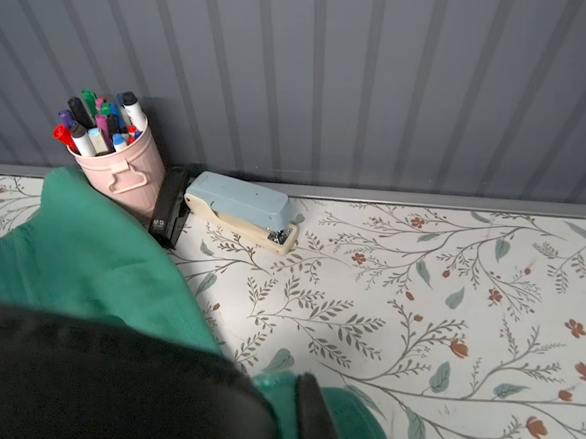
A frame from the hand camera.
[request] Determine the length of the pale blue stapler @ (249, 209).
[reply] 14.7 cm
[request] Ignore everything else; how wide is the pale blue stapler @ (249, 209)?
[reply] 6.7 cm
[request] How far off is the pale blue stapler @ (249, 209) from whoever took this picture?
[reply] 39.8 cm
